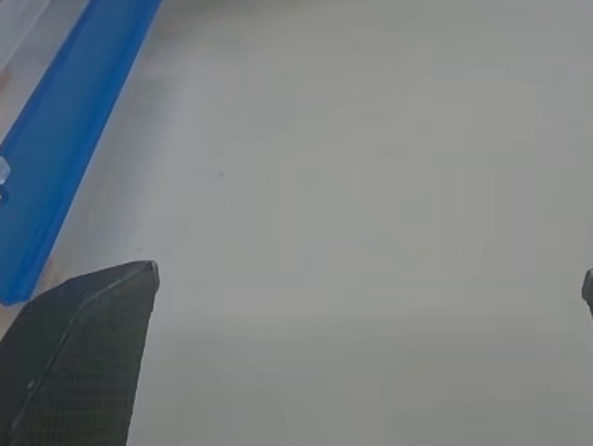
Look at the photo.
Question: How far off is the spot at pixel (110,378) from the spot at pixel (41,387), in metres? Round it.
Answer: 0.02

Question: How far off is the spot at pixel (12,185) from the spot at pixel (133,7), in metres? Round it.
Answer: 0.10

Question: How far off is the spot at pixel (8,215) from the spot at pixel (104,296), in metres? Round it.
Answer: 0.08

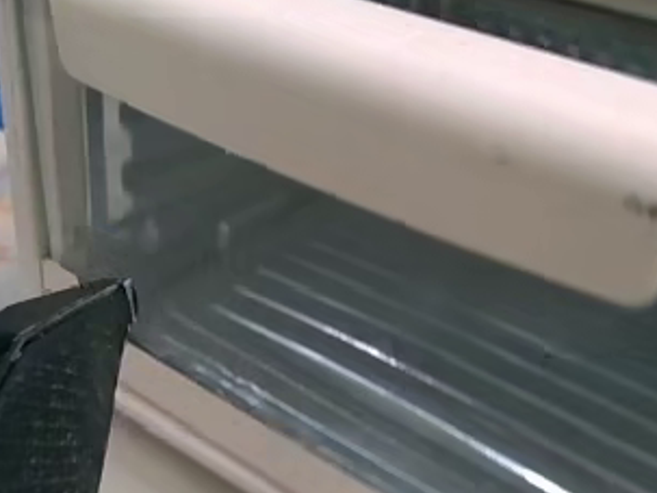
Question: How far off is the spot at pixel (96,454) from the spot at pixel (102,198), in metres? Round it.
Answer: 0.20

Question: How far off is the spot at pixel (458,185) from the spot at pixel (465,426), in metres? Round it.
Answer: 0.15

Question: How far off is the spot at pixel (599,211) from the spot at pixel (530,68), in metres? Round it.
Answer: 0.03

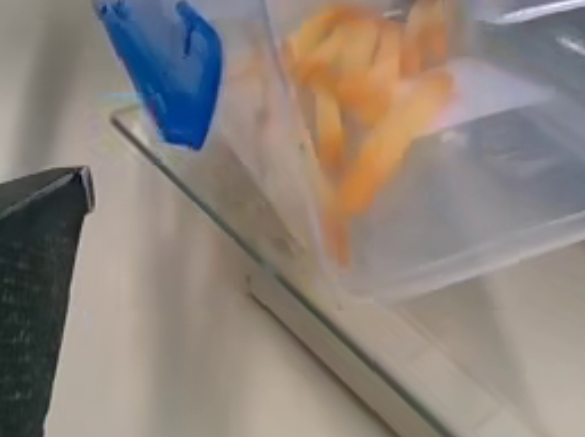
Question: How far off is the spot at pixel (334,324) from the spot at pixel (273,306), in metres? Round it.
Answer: 0.02

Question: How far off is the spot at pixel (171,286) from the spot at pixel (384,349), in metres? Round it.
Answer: 0.07

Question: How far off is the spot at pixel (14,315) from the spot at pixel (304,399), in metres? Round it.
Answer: 0.18

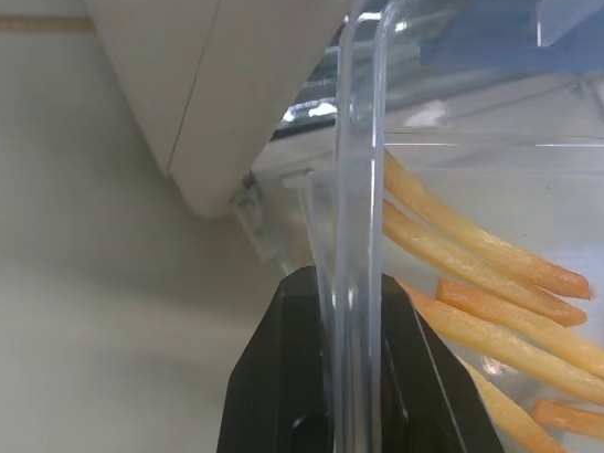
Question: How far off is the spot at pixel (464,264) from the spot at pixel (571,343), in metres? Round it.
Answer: 0.04

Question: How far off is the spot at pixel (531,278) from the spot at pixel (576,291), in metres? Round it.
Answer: 0.02

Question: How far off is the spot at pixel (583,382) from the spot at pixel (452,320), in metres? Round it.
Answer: 0.05

